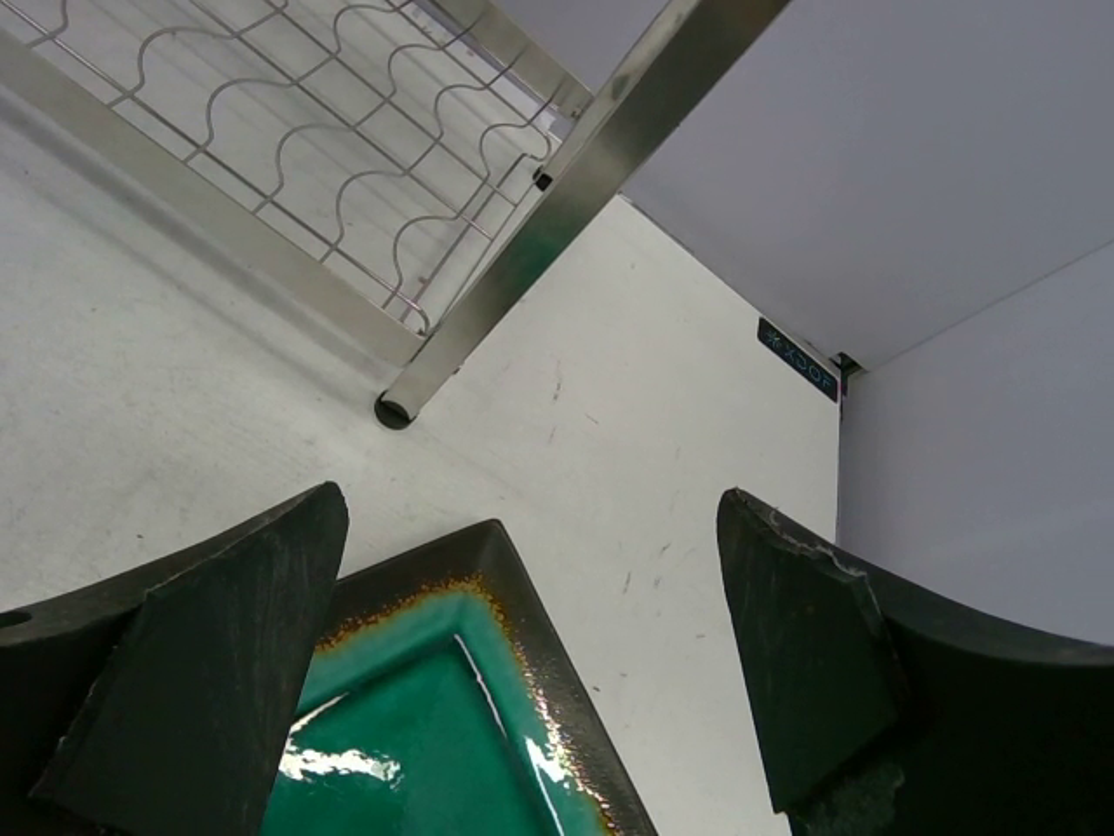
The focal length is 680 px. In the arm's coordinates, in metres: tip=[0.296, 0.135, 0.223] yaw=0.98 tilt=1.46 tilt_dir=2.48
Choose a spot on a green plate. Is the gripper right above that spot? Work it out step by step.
Green plate: pixel (446, 714)
Going straight down, the gripper lands at: (296, 675)
Offset right in the picture ~ 0.069 m
Offset up in the picture ~ -0.011 m
Picture right, in the arm's axes = (cos(yaw), sin(yaw)) = (cos(0.98), sin(0.98)) = (0.557, 0.830)
Picture up, in the arm's axes = (-sin(yaw), cos(yaw)) = (-0.830, 0.557)
Move = offset right * picture right + offset up * picture up = 0.069 * (0.557, 0.830) + (-0.011) * (-0.830, 0.557) = (0.048, 0.051) m
Target = tip + move = (0.296, 0.135) + (0.048, 0.051) = (0.344, 0.186) m
Distance to move = sqrt(0.048**2 + 0.051**2) = 0.070 m
Lined up (within 0.02 m)? 0.070 >= 0.02, so no
